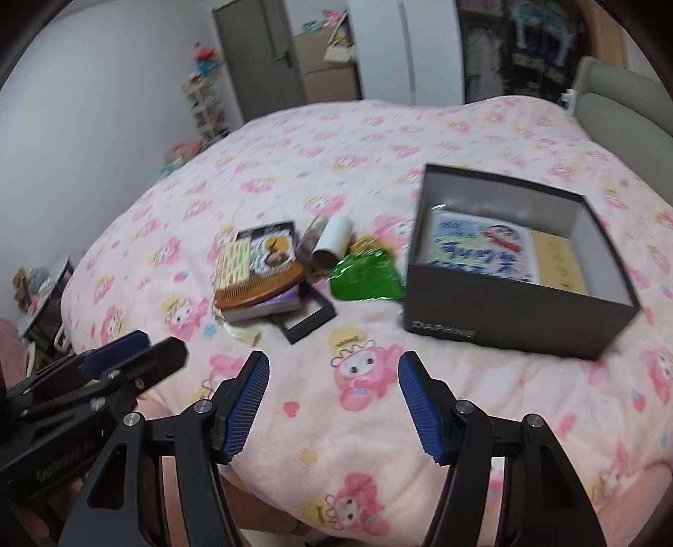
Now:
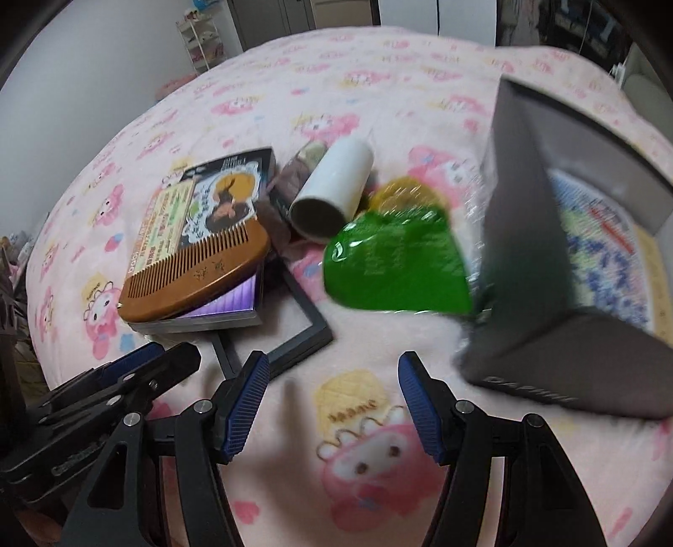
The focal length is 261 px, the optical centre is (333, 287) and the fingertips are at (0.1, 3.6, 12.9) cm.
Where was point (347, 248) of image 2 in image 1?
[340, 271]
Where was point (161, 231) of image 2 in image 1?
[234, 266]
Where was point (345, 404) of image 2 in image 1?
[343, 338]
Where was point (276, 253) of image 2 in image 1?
[304, 278]
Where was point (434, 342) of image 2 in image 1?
[386, 311]
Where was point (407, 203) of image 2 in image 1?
[367, 248]
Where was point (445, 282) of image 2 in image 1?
[388, 283]
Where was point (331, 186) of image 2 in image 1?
[331, 243]
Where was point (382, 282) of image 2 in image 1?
[358, 286]
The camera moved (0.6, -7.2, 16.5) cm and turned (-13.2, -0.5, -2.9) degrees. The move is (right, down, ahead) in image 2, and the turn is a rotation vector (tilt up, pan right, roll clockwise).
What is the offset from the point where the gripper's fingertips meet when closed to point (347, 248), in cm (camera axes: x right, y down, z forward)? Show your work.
Match in image 1: (340, 271)
Lens distortion: small
Corrected for the turn = (340, 271) rotated by (13.2, 0.5, 2.9) degrees = (345, 209)
Parallax in y = 209 − 248 = -39 px
Pixels from centre = 209 − 287 = -78 px
Depth = (focal length × move down − pixels from centre × move ahead) / parallax = (261 × (-7.2) − (-78) × 16.5) / (-39) = (-1879.2 − (-1287)) / (-39) = -592.2 / (-39) = 15.2 cm
Right of the camera = (x − centre x) × depth / focal length = (347 − 333) × 15.2 / 261 = 0.8 cm
Down from the camera = (y − centre y) × depth / focal length = (248 − 287) × 15.2 / 261 = -2.3 cm
From the fingertips = (right, down, depth) − fingertips = (0.8, -2.3, 15.2) − (0.1, 3.6, 12.9) = (0.7, -5.9, 2.3) cm
Between the fingers? no
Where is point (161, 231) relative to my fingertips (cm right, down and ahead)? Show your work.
Match in image 1: (234, 266)
Lens distortion: too large to triangulate
Depth by eye ≈ 17.3 cm
Right of the camera ≈ -13.9 cm
Down from the camera ≈ -4.5 cm
From the fingertips = (right, down, depth) − fingertips = (-13.9, -4.5, 17.3) − (0.1, 3.6, 12.9) = (-14.0, -8.1, 4.4) cm
Between the fingers? no
